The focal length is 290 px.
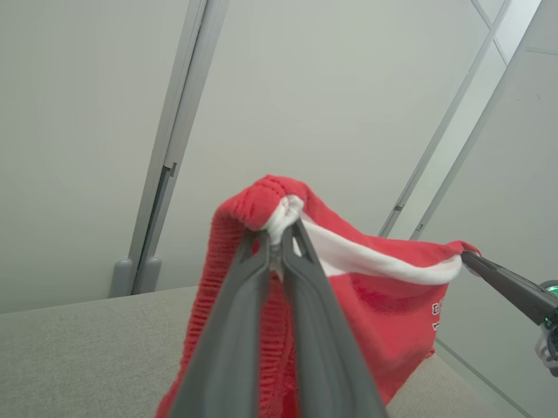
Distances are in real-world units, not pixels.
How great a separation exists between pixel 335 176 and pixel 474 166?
0.561 metres

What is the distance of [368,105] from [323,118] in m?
0.188

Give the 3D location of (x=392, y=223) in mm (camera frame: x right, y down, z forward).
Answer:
(532, 67, 1317)

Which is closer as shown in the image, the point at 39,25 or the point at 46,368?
the point at 46,368

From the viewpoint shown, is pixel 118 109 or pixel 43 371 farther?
pixel 118 109

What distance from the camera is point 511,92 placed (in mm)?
961

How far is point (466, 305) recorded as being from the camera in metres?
1.029

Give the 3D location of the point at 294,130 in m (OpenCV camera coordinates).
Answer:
(0.045, -0.218, 0.773)

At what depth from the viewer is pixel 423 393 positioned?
1.515 feet

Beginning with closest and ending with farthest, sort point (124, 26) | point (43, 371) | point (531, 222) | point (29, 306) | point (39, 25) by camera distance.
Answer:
1. point (43, 371)
2. point (39, 25)
3. point (124, 26)
4. point (29, 306)
5. point (531, 222)

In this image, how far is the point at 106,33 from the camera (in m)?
0.453

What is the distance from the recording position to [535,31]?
2.936ft

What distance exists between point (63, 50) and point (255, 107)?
37.6 cm

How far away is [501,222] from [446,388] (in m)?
0.738

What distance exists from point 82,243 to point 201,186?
0.915ft

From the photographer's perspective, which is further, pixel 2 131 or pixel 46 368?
pixel 2 131

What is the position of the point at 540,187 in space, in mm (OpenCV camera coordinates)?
(855, -69, 886)

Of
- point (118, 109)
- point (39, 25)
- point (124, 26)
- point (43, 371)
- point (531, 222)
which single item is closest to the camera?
point (43, 371)

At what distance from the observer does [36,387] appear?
0.279 meters

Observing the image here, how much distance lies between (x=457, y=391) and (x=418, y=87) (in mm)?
925

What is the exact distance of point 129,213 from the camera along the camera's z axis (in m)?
0.628

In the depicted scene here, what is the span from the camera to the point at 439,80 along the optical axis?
1.036 metres

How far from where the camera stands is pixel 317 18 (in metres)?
0.648
